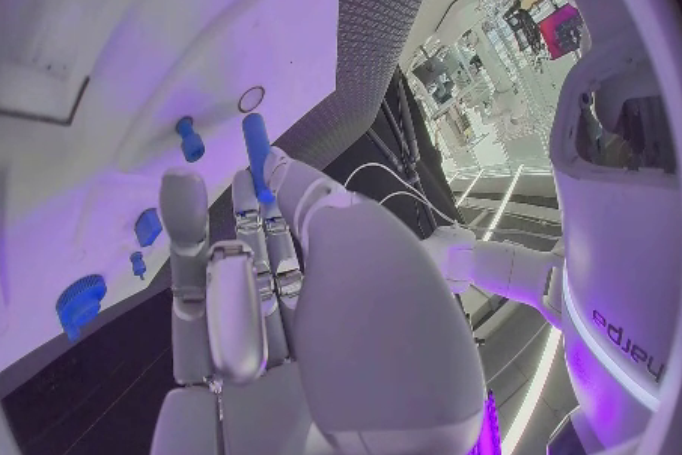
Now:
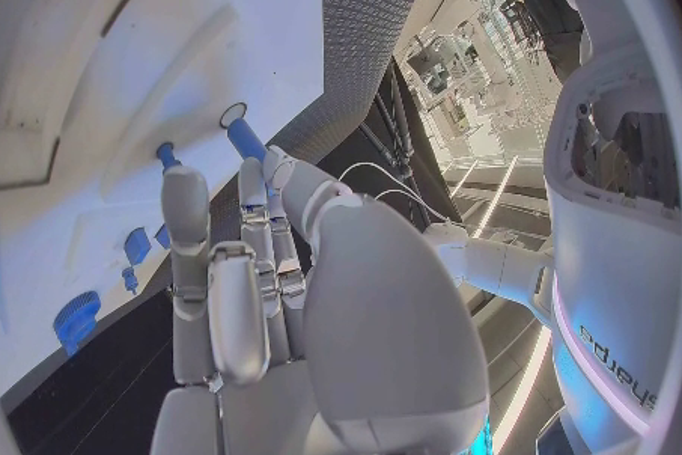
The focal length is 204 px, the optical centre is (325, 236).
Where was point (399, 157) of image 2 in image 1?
[406, 164]
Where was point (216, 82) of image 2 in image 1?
[239, 61]
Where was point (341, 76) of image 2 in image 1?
[351, 74]
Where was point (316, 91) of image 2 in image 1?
[329, 87]
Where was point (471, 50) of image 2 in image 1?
[476, 59]
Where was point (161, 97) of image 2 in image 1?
[188, 67]
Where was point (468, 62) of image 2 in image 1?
[473, 71]
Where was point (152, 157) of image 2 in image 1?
[172, 130]
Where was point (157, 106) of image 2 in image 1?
[183, 75]
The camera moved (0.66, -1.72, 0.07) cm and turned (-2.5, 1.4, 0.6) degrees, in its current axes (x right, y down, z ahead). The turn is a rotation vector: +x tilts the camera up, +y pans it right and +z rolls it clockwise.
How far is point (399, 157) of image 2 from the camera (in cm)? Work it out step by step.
In image 1: (406, 164)
Lens distortion: too large to triangulate
Depth by eye ≈ 60.5 cm
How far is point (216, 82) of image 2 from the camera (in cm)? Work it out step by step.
In image 1: (239, 61)
Lens distortion: too large to triangulate
Depth by eye ≈ 9.1 cm
